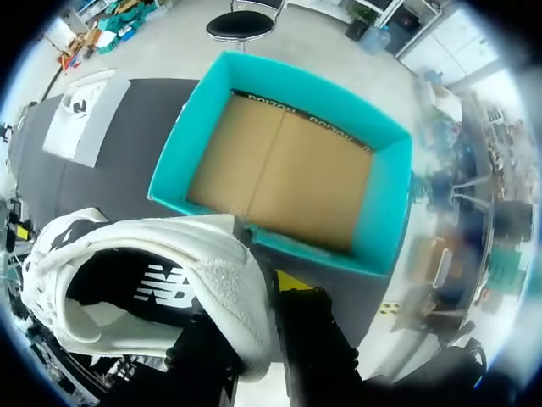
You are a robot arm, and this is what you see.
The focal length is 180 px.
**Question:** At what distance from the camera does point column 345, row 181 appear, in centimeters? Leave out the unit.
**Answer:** 39.5

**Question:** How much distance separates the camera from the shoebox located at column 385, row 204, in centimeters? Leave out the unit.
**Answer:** 30.8

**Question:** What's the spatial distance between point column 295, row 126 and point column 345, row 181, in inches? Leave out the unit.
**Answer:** 6.9

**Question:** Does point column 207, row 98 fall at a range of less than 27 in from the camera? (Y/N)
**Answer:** Y

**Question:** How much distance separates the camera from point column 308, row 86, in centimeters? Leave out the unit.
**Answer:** 27.3

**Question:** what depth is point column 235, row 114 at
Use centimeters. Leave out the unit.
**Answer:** 37.3

